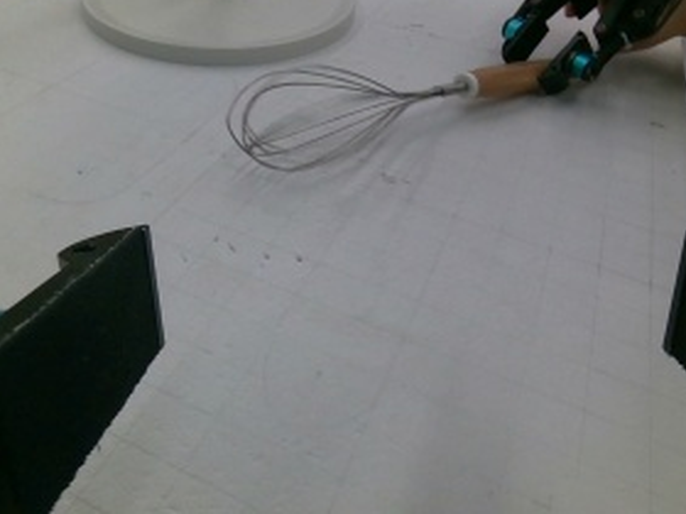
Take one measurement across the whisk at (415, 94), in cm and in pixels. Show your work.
Actual size ≈ 20.9 cm
Opposite edges: (230, 132), (543, 69)
Size in pixels = √((543 - 230)² + (132 - 69)²) = 319 px
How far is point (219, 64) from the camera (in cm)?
35.6
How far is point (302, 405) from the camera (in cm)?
18.7
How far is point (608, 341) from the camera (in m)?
0.22
